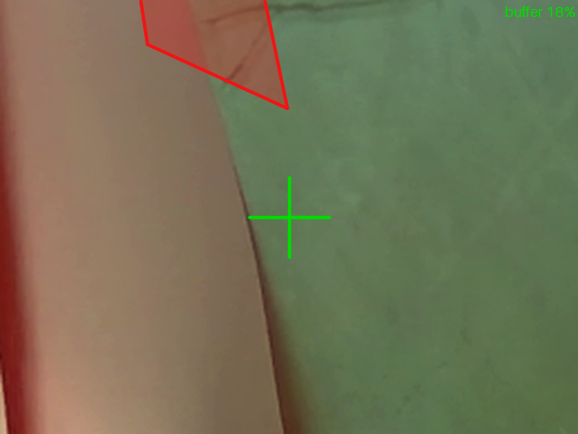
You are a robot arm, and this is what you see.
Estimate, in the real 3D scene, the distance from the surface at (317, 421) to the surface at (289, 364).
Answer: 0.3 inches
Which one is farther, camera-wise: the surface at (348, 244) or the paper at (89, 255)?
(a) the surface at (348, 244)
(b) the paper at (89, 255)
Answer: (b) the paper at (89, 255)
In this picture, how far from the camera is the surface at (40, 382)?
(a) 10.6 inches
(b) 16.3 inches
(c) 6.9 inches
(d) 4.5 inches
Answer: (d) 4.5 inches
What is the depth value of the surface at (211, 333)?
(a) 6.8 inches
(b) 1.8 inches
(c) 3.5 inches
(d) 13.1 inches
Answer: (c) 3.5 inches
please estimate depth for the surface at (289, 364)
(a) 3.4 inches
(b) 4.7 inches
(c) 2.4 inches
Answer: (a) 3.4 inches
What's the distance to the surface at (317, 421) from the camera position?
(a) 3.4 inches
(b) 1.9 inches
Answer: (a) 3.4 inches
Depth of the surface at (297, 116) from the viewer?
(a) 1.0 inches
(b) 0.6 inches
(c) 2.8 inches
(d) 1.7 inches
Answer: (c) 2.8 inches
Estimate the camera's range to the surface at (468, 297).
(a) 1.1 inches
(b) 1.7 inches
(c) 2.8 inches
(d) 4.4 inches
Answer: (c) 2.8 inches
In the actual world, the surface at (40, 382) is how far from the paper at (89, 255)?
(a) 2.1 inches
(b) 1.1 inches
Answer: (b) 1.1 inches
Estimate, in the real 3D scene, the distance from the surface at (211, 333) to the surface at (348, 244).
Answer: 0.9 inches
